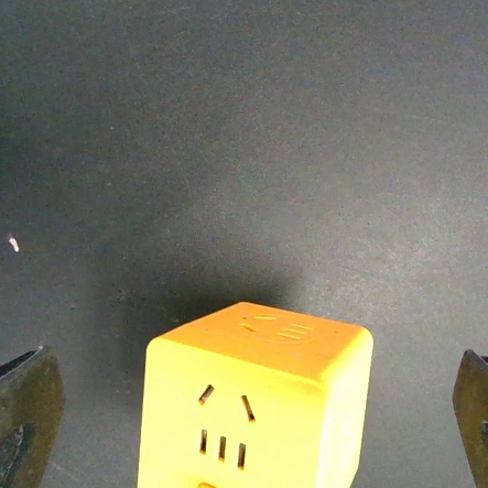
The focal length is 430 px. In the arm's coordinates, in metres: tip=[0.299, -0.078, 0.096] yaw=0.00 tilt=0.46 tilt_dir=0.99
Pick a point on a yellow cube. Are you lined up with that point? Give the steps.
Yellow cube: pixel (257, 390)
Spot straight below the gripper: (225, 324)
Offset right in the image ≈ 0.005 m
Offset up in the image ≈ -0.013 m
Image right, in the arm's axes = (cos(yaw), sin(yaw)) = (cos(0.00), sin(0.00)) = (1.000, 0.000)
Image up, in the arm's axes = (-sin(yaw), cos(yaw)) = (0.000, 1.000)
Move = offset right × image right + offset up × image up = 0.005 × (1.000, 0.000) + (-0.013) × (0.000, 1.000) = (0.005, -0.013) m
Target = tip + move = (0.299, -0.078) + (0.005, -0.013) = (0.304, -0.091) m
Distance to move = √(0.005² + (-0.013)²) = 0.014 m
Lined up (within 0.02 m)? 0.014 < 0.02, so yes
